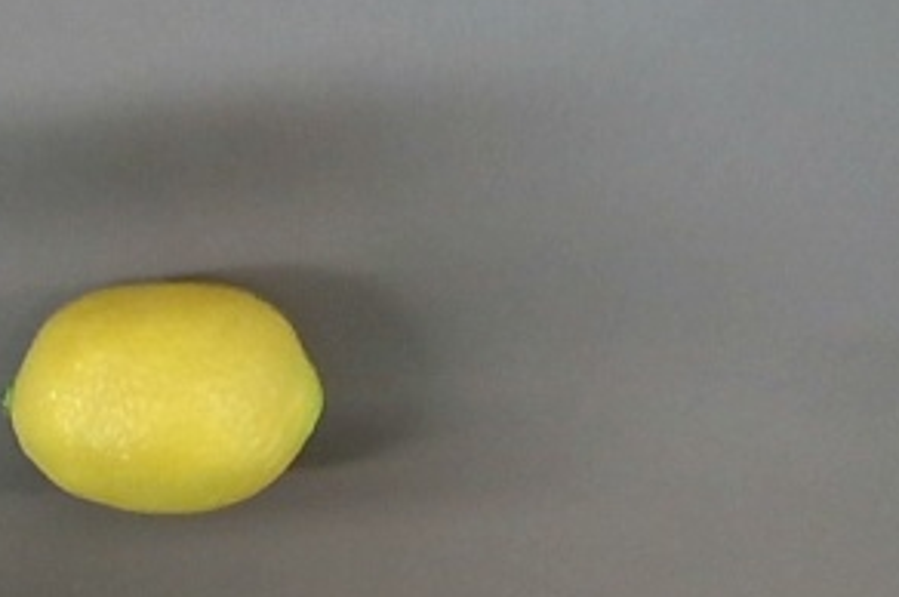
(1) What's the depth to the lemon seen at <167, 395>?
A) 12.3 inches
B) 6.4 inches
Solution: A
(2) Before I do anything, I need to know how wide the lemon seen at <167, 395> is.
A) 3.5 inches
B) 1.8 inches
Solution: A
